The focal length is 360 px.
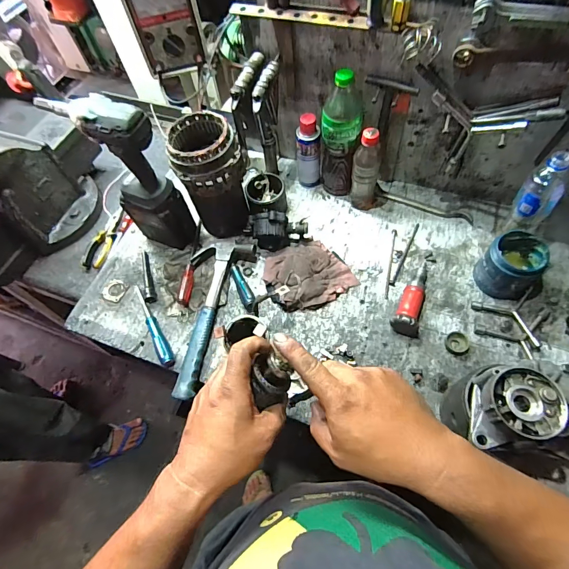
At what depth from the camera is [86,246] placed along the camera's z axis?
33.65 inches

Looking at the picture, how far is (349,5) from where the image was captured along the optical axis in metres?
0.546

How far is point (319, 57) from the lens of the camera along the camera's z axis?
2.154 ft

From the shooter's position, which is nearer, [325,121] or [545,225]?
[325,121]

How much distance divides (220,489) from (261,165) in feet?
2.521

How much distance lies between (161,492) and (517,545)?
302 mm

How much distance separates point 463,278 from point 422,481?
0.518 metres

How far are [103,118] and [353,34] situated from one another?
42.6 cm

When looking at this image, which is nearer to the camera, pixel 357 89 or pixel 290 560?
pixel 290 560

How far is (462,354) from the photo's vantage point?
25.42 inches

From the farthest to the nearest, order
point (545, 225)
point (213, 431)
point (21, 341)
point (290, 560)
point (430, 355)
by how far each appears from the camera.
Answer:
point (21, 341) → point (545, 225) → point (430, 355) → point (213, 431) → point (290, 560)

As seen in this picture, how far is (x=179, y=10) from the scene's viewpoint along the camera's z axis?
63.5 cm

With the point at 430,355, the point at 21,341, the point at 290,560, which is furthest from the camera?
the point at 21,341

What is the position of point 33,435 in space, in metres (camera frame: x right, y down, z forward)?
(-0.732, 0.439, 1.043)

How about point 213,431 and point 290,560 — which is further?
point 213,431

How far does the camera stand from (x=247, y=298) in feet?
2.311

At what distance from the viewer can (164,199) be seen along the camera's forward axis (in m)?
0.693

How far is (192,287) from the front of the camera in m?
0.746

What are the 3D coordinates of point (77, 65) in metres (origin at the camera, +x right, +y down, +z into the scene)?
(-0.903, -0.958, 1.563)

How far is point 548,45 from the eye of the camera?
1.683ft

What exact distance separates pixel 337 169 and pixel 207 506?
0.671 metres

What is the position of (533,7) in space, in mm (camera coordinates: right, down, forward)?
(329, -366, 473)

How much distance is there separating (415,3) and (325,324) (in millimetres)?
534
